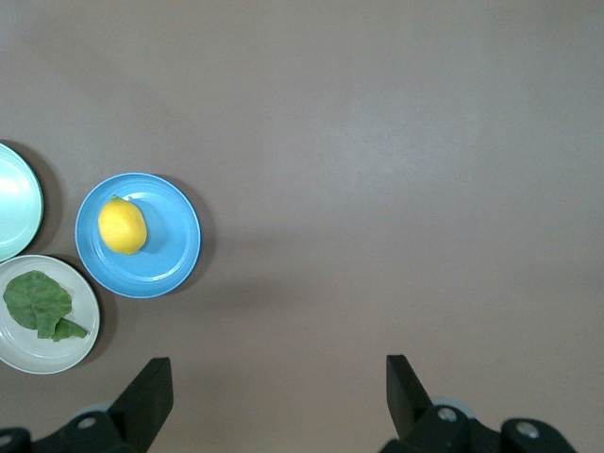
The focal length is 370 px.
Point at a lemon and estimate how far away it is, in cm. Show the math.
Location: (123, 226)
Endpoints: (111, 249), (133, 205)
Size in the image = √((133 − 111)² + (249 − 205)²) = 49 px
Real size ≈ 7.4 cm
Depth = focal length × real size / size in the image = 370 × 7.4 / 49 = 55.9 cm
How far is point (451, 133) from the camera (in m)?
0.561
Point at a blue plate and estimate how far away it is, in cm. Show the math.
Location: (162, 264)
Endpoints: (92, 190), (183, 280)
Size in the image = √((183 − 92)² + (280 − 190)²) = 128 px
Real size ≈ 19.9 cm
Depth = focal length × real size / size in the image = 370 × 19.9 / 128 = 57.5 cm
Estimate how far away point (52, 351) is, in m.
0.598
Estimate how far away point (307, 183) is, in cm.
57.5
